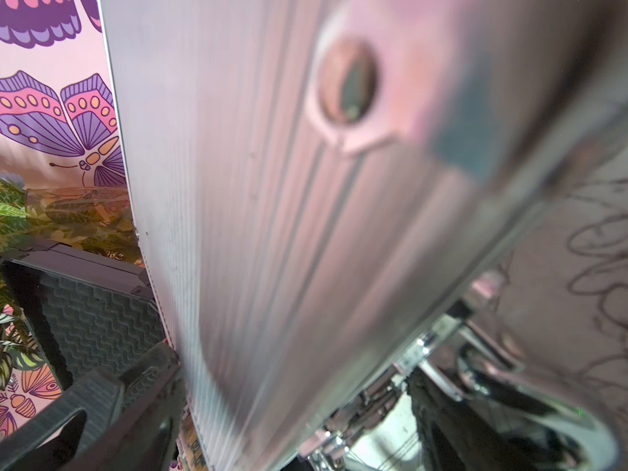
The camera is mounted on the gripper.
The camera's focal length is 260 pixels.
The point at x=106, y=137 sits 16.9 in from the camera.
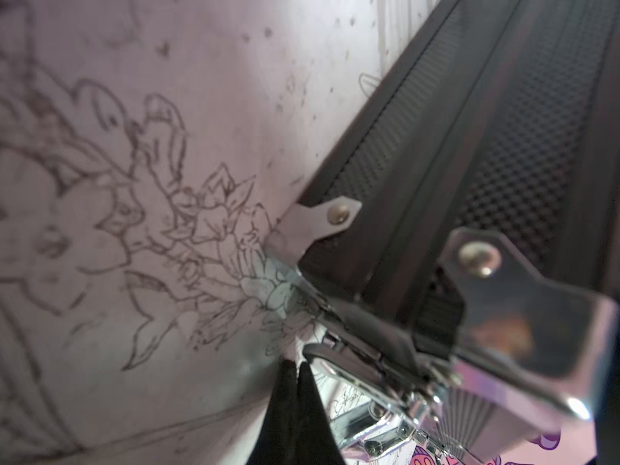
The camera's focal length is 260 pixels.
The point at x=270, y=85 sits 2.3 in from the camera.
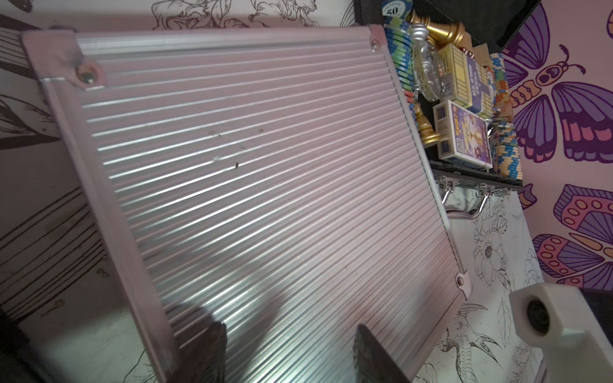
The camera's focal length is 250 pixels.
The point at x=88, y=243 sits 4.8 in from the camera.
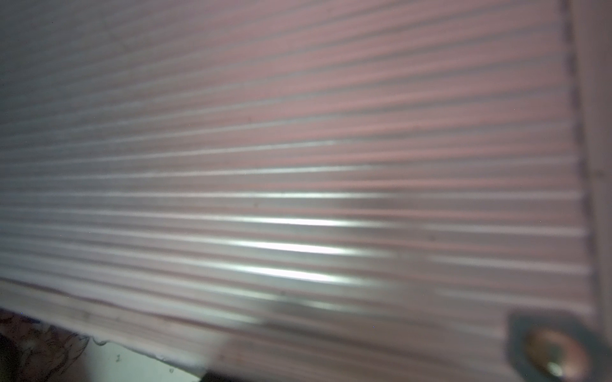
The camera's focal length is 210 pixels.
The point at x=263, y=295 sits 4.4 in from the camera.
